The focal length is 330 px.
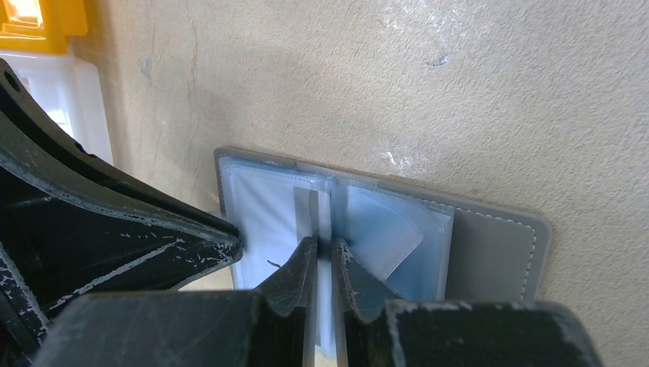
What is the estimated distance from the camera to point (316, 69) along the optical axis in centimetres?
13.4

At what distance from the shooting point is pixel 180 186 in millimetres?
229

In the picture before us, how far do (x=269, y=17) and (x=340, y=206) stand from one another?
0.086 meters

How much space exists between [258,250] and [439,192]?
0.327 ft

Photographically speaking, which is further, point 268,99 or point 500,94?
point 268,99

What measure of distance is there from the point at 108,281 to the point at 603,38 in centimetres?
18.3

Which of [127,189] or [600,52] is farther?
[127,189]

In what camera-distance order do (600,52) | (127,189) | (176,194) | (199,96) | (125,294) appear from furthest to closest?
(176,194)
(199,96)
(127,189)
(600,52)
(125,294)

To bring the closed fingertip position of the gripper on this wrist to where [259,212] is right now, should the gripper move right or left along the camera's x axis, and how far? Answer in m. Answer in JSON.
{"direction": "left", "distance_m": 0.033}

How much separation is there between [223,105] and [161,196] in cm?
5.7

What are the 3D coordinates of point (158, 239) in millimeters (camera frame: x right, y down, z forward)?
(-74, 22, 141)

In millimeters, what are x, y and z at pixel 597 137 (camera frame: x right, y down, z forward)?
(71, -14, 88)

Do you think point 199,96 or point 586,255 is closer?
point 586,255

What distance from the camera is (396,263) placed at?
129mm

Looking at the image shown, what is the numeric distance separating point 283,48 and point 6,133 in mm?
98

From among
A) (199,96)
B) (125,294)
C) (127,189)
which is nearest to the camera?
(125,294)

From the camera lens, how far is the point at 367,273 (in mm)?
96

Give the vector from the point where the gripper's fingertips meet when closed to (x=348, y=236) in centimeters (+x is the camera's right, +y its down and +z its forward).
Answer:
(1.0, -0.5, -0.5)

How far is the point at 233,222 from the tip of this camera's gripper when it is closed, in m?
0.059

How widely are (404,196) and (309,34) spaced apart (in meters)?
0.074

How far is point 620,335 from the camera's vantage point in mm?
98

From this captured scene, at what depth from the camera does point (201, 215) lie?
162mm

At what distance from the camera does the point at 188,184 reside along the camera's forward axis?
0.221 metres

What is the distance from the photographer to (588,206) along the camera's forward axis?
0.306 ft

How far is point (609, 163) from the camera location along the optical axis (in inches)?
3.45

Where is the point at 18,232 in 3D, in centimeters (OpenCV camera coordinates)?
(-10.1, 1.5, 10.7)

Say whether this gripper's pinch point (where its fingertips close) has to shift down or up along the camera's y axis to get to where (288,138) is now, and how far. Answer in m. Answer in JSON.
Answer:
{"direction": "up", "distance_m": 0.049}
